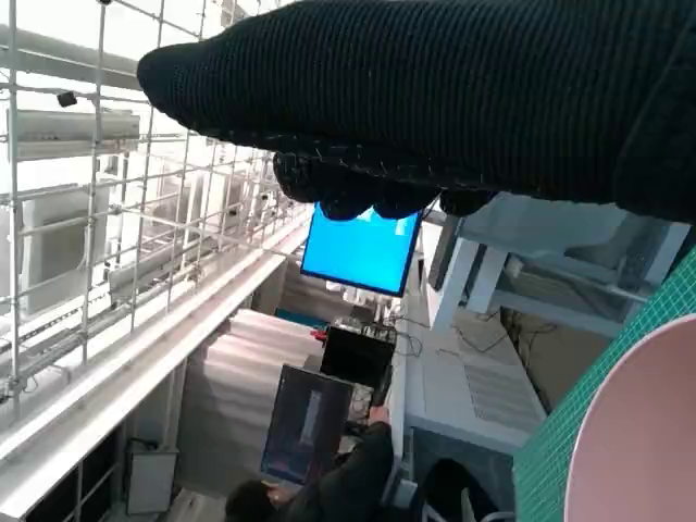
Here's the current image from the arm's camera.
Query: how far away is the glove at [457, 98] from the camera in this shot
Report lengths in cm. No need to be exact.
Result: Approx. 6 centimetres
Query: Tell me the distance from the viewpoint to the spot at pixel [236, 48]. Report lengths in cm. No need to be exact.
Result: Approx. 7 centimetres
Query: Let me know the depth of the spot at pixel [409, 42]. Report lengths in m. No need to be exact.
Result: Approx. 0.06 metres
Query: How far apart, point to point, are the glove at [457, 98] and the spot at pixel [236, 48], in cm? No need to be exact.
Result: Approx. 4 centimetres
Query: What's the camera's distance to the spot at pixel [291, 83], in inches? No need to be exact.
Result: Approx. 3 inches
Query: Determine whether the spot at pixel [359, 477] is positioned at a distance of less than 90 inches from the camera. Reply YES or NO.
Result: YES
